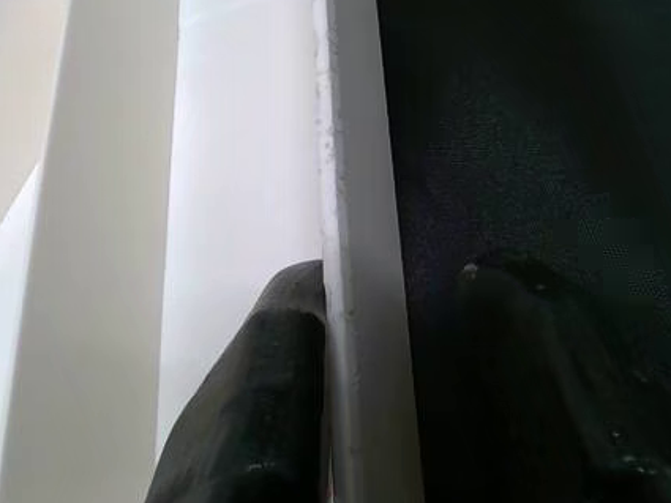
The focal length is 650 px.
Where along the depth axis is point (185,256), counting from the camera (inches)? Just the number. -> 5.7
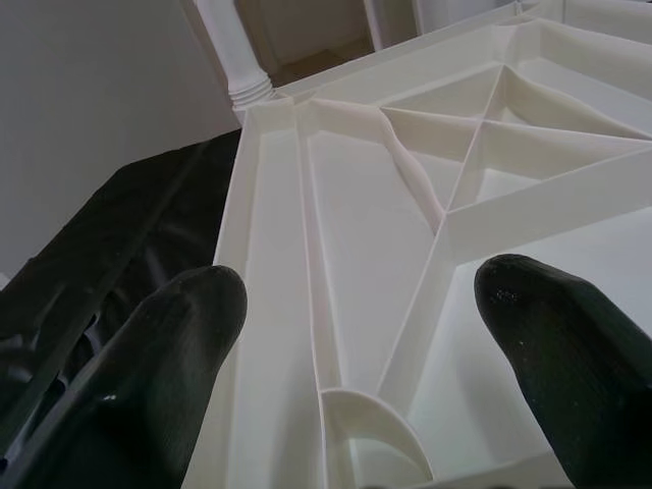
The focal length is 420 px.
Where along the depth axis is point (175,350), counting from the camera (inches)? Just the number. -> 2.7
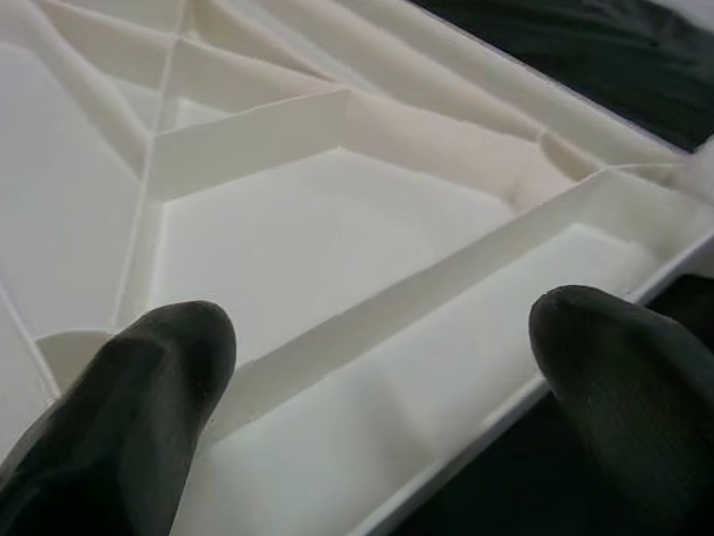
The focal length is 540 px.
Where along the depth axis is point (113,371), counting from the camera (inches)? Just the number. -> 2.6
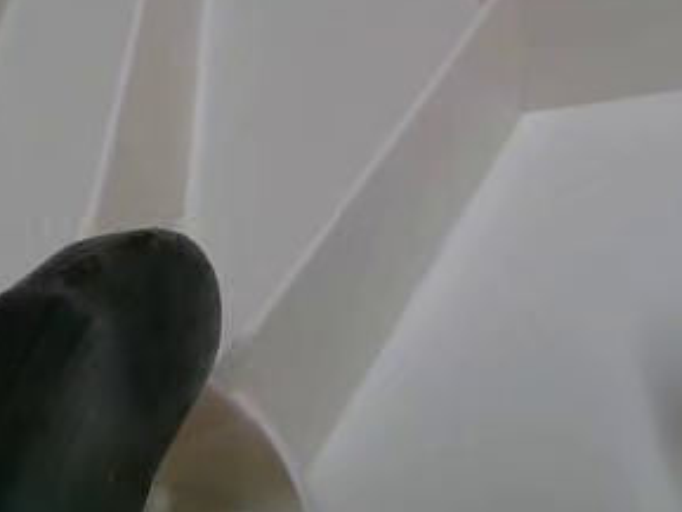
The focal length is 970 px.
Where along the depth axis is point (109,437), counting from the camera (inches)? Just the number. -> 3.1
